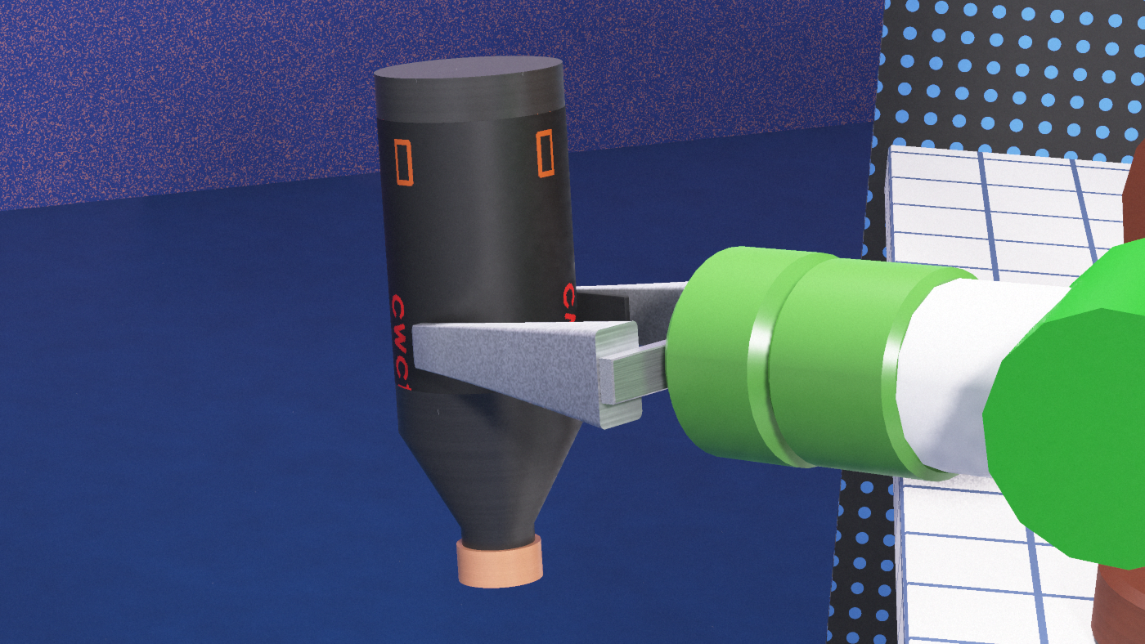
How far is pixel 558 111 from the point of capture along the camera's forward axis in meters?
1.133

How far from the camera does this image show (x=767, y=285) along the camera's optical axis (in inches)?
41.13

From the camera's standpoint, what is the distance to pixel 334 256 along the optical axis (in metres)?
3.959

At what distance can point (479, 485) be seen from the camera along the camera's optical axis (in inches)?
45.09

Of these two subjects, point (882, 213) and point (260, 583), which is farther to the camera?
point (260, 583)

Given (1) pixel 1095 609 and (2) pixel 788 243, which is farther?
(2) pixel 788 243

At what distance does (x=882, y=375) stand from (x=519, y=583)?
20.7 centimetres

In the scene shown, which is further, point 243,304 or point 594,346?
point 243,304

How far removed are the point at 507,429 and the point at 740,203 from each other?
3.150m

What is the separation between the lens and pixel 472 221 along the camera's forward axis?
1.119 m

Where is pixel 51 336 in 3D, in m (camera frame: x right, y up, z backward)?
(-0.569, -0.016, -3.629)

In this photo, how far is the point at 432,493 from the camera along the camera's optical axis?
3259 mm

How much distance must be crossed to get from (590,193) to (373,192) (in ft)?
0.925

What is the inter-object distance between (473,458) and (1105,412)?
269 mm

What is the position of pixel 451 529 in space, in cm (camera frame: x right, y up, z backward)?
(-11.6, -19.9, -317.3)

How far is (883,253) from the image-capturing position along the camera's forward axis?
6.795 ft

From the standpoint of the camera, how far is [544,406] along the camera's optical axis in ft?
3.536

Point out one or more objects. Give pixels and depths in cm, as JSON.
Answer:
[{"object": "bottle", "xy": [478, 266], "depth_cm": 112.2}]
